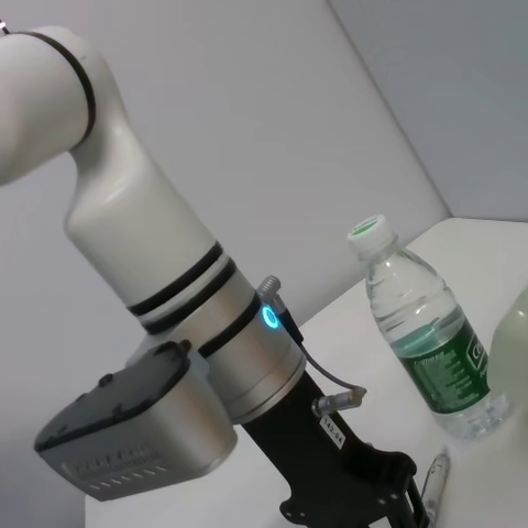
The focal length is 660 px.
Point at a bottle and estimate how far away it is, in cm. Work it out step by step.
Position in the image: (420, 318)
Edges: (360, 223), (491, 430)
Size in the image = sqrt((491 - 360)^2 + (430 - 223)^2) = 245 px
Physical size: about 18.1 cm
Distance from the camera = focal length * physical size / size in the image = 660 * 18.1 / 245 = 48.8 cm
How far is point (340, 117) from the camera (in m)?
0.883
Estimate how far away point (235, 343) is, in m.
0.351
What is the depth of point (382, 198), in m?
0.920
